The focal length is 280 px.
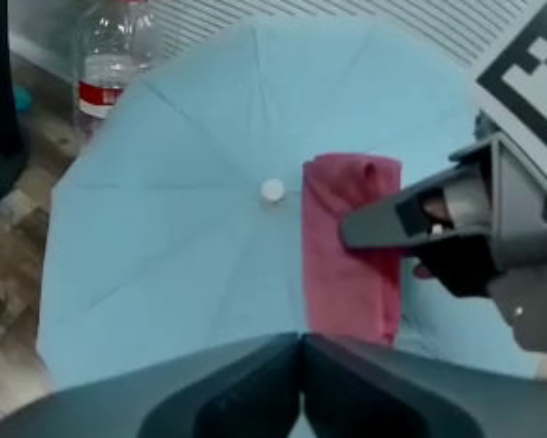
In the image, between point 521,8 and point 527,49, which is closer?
point 527,49

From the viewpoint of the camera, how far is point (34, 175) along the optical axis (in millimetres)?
701

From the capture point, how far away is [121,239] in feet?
1.025

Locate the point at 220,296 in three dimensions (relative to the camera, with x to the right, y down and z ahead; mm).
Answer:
(-48, 70, 254)

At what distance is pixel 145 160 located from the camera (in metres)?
0.339

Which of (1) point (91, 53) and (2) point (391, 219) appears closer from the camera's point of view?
(2) point (391, 219)

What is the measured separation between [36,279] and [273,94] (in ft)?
2.167

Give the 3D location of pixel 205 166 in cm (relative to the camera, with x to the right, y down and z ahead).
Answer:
(-7.3, -5.6, 29.7)

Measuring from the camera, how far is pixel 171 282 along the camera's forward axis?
27.4 centimetres

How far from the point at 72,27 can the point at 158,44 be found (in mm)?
501

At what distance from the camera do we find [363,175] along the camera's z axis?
19.1 centimetres

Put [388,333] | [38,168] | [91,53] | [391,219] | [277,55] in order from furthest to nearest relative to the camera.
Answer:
[38,168], [91,53], [277,55], [388,333], [391,219]

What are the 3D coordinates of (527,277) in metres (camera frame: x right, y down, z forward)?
(0.120, 0.031, 0.107)

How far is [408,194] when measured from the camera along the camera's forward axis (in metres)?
0.149

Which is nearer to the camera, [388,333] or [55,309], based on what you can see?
[388,333]

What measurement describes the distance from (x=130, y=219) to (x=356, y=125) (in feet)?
0.919

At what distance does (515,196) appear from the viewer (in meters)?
0.098

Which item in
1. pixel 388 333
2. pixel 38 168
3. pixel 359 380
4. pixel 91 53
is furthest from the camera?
pixel 38 168

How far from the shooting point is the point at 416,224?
14.9 centimetres

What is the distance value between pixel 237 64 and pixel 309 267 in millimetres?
305

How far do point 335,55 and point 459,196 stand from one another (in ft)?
1.009

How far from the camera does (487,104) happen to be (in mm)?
97

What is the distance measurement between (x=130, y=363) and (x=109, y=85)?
70.7cm
